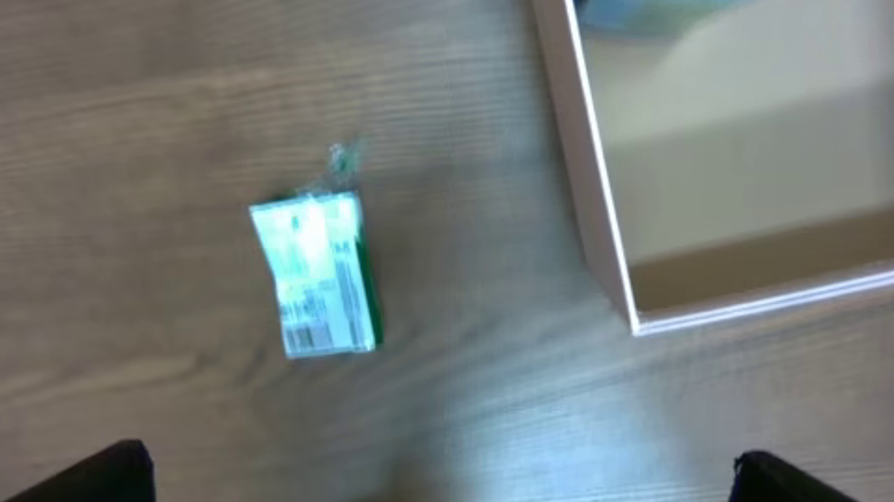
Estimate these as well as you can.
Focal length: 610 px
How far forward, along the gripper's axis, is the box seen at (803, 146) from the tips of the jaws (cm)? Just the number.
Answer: 24.6
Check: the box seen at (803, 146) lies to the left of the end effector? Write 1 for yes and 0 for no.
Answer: 0
